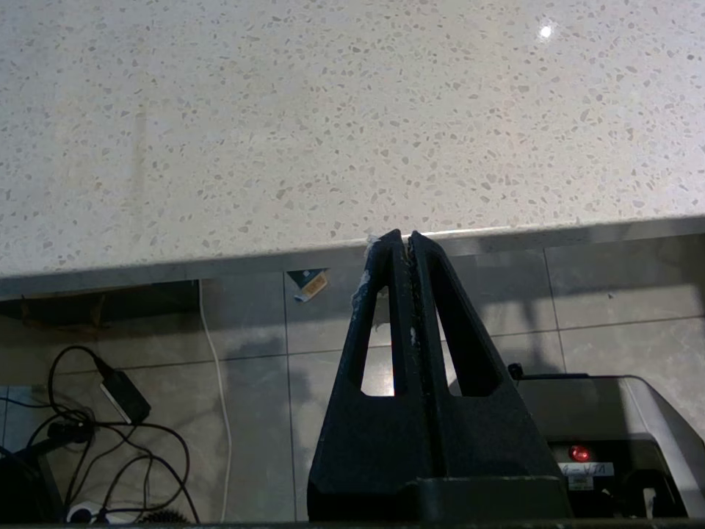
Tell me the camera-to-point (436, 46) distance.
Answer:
26.5 cm
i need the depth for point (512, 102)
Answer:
25.6 cm
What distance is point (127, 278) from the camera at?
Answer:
25.1 cm
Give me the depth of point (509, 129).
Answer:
25.2 cm
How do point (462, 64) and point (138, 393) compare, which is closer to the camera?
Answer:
point (462, 64)
